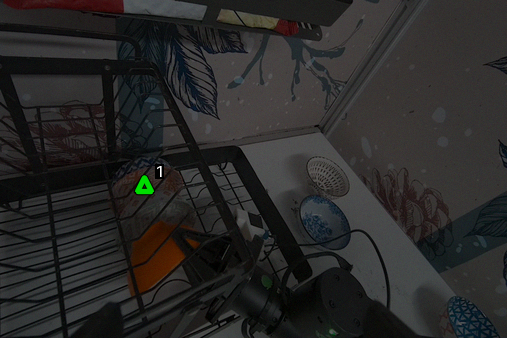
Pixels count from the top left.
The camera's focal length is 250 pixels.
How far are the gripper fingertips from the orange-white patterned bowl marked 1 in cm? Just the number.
30.6
